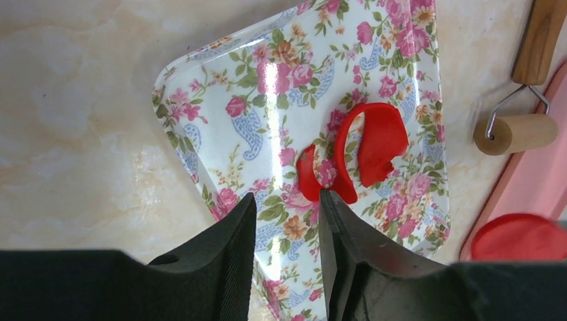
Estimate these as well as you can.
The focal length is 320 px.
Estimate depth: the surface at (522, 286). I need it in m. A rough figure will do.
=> roughly 0.03 m
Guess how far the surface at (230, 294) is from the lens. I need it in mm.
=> roughly 76 mm
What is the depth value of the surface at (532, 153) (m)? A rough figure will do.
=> roughly 0.42 m
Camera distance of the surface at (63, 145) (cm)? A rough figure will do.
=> roughly 17 cm
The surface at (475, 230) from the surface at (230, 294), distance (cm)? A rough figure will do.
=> roughly 43 cm
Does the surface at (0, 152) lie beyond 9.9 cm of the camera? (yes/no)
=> yes
